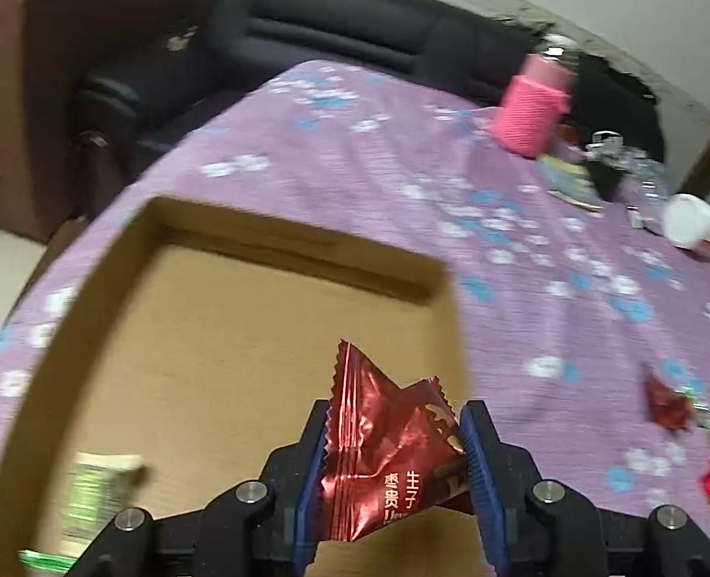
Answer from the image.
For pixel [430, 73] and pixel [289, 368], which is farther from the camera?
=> Pixel [430, 73].
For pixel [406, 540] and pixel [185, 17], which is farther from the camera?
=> Pixel [185, 17].
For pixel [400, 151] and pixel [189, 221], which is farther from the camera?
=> Pixel [400, 151].
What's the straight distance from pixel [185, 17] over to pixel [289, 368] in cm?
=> 160.2 cm.
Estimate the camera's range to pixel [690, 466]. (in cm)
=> 23.3 cm.
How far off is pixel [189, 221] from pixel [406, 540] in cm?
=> 22.4 cm.
